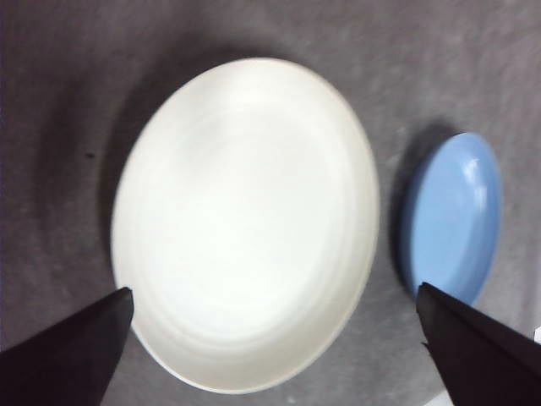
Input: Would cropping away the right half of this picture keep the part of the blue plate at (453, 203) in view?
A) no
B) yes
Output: A
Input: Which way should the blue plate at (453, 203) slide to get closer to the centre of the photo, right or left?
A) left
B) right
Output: A
